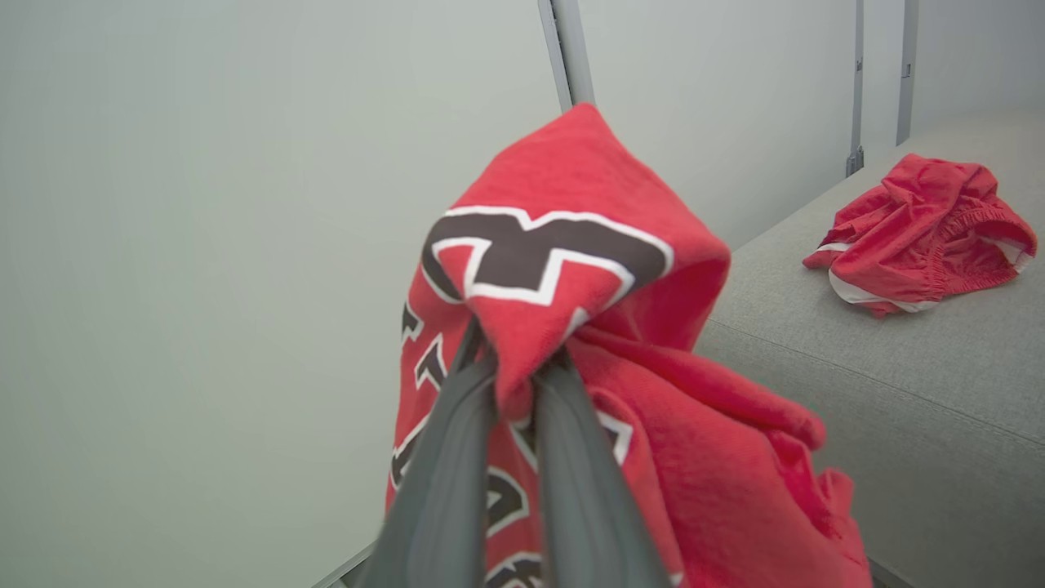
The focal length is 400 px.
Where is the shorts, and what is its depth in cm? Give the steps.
Pixel: (922, 233)
Opposite edges: (872, 188), (960, 294)
Size in pixels = √((960 − 872)² + (294 − 188)²) = 138 px
Actual size ≈ 14.8 cm
Depth = focal length × actual size ÷ size in pixels = 400 × 14.8 ÷ 138 = 42.9 cm
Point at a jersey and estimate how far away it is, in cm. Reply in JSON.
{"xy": [571, 269], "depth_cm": 8.5}
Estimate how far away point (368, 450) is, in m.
0.651
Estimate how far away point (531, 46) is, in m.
0.626
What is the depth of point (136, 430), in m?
0.475
